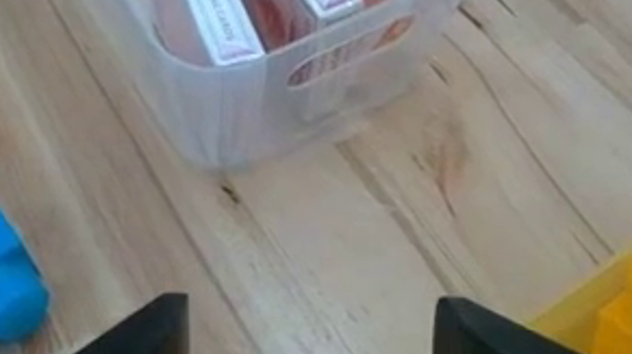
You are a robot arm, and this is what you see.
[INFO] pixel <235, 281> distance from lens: 28 centimeters
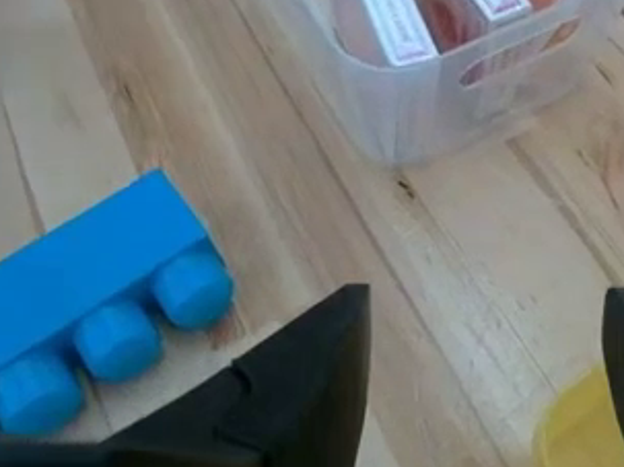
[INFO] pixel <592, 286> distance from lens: 27 centimeters
